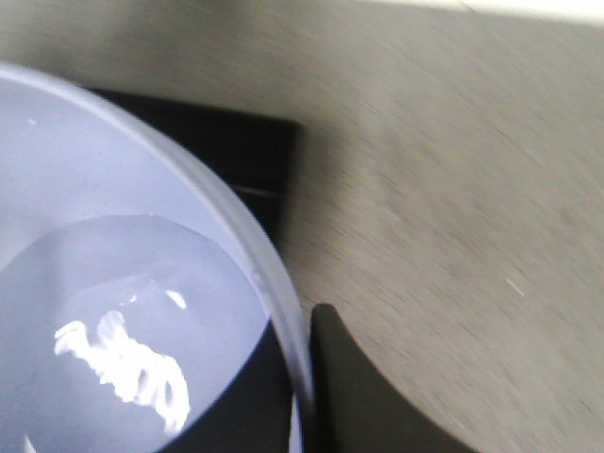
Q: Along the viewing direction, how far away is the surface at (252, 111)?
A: Approx. 0.353 metres
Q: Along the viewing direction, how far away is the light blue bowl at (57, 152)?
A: Approx. 0.133 metres
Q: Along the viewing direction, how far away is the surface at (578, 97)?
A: Approx. 0.326 metres
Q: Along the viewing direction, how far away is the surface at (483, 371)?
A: Approx. 0.287 metres
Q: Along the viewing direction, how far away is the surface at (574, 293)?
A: Approx. 0.296 metres
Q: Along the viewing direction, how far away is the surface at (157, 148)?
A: Approx. 0.121 metres
